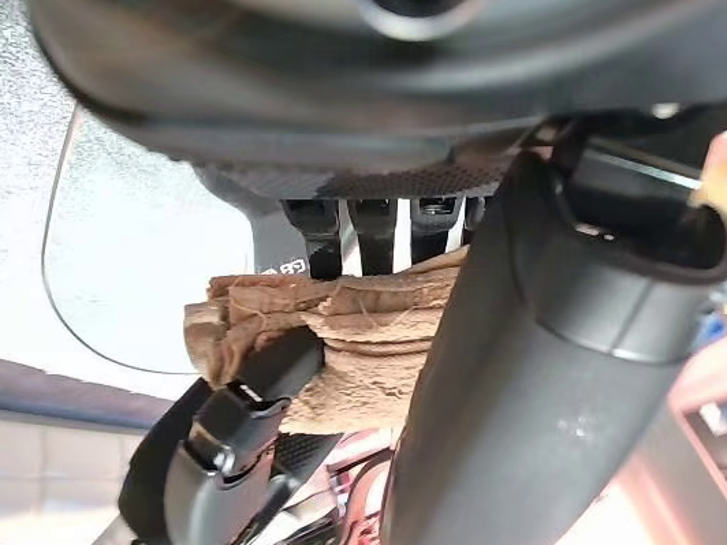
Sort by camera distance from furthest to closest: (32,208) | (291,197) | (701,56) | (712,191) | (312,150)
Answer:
(32,208)
(712,191)
(291,197)
(312,150)
(701,56)

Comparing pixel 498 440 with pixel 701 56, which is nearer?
pixel 701 56

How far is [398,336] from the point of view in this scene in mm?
176

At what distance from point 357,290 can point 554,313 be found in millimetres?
133

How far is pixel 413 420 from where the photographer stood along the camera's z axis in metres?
0.085

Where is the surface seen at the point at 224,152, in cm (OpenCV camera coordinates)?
(-2.1, -1.8, 6.7)

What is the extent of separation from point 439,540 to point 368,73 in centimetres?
8.5

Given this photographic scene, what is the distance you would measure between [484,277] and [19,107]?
0.799m

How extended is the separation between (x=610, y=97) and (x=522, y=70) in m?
0.012

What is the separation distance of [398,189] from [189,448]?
169 millimetres

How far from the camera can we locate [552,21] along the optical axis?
0.043 meters

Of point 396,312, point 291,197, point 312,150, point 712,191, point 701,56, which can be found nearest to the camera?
point 701,56

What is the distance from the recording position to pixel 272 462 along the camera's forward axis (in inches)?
9.62

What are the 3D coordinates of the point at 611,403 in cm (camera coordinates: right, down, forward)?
(3.7, 2.0, 5.8)

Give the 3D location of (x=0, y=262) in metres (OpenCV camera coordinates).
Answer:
(-0.668, -0.015, 0.838)

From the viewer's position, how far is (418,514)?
8.3 centimetres

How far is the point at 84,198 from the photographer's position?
79.0 cm

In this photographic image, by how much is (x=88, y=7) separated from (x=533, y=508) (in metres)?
0.096

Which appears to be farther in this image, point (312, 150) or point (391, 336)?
point (391, 336)

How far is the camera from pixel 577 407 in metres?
0.059

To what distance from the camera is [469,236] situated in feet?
0.562

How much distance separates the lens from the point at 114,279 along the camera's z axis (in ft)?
3.175

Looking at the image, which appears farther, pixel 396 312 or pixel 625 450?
pixel 396 312
